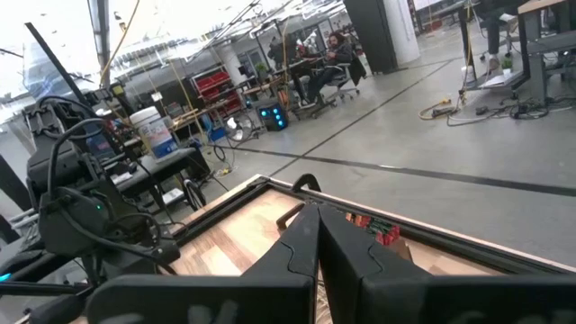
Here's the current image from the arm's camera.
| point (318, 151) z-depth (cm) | 351.1 |
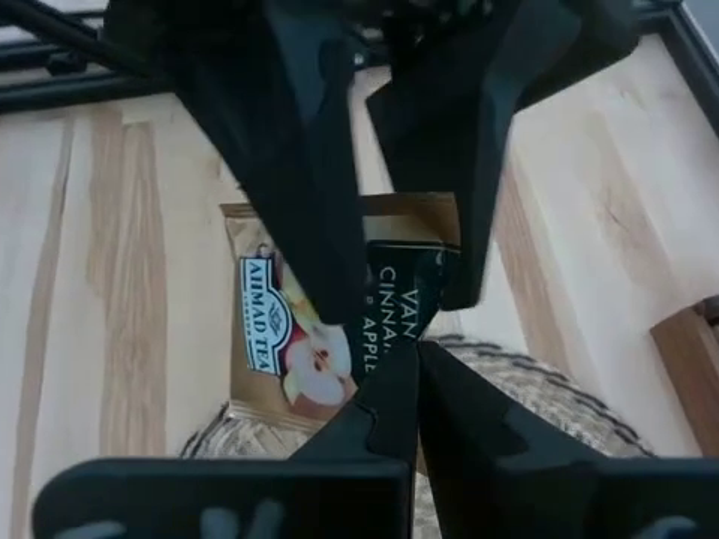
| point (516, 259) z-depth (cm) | 38.2 |
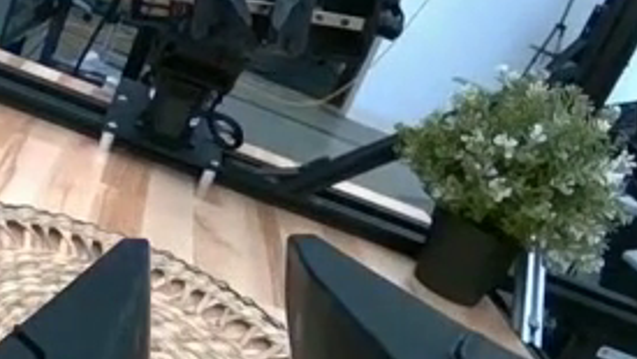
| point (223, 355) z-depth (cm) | 46.9 |
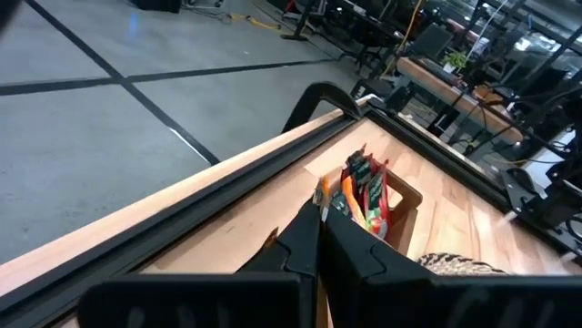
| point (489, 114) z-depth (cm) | 154.8 |
